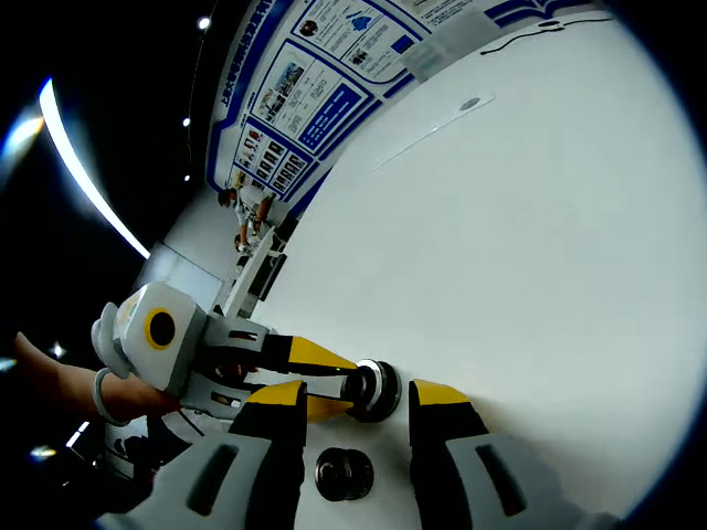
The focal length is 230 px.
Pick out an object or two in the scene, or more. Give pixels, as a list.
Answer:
- rubber ring [357, 389]

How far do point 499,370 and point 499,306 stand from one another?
37mm

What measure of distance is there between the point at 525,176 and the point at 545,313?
112 millimetres

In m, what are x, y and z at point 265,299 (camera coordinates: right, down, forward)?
(-0.254, 0.074, 0.608)

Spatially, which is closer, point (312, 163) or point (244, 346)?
point (244, 346)

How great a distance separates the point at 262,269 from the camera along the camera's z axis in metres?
2.106

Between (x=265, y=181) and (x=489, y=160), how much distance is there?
3.745 metres

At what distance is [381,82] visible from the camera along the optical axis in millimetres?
1539

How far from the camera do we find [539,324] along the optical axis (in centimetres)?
8.8

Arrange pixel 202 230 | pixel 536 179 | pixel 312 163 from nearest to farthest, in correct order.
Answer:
pixel 536 179 < pixel 312 163 < pixel 202 230

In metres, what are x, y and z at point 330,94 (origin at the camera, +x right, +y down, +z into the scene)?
(-0.262, -1.732, 1.770)

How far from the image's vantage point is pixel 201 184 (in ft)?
12.664

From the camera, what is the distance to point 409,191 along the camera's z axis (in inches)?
10.78

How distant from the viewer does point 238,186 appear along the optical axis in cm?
359.5

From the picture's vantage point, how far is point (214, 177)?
11.602 ft

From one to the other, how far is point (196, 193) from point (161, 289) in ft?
16.903

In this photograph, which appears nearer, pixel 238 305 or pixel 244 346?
pixel 244 346

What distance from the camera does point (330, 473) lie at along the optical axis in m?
0.110
